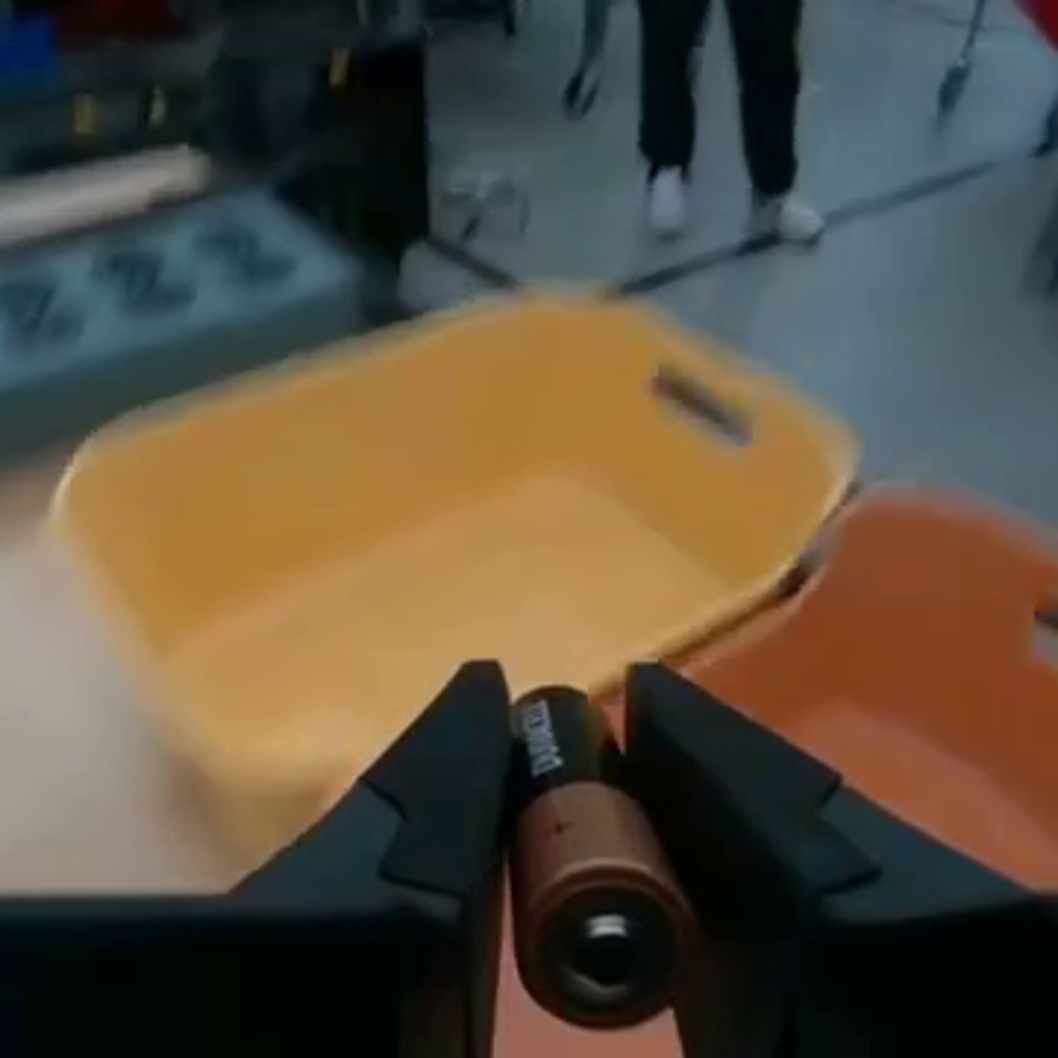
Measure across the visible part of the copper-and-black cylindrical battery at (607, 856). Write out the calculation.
Physical size ≈ 1.1 cm
Edges: (513, 861), (662, 854)
Apparent size = √((662 − 513)² + (861 − 854)²) = 149 px
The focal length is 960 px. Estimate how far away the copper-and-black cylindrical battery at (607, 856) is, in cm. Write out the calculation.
Depth = focal length × physical size / apparent size = 960 × 1.1 / 149 = 7.1 cm
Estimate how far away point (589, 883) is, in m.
0.07
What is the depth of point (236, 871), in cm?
25.5
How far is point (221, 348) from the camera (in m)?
0.42
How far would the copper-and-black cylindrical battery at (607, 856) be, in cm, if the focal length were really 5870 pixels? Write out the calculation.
Depth = focal length × physical size / apparent size = 5870 × 1.1 / 149 = 43.3 cm
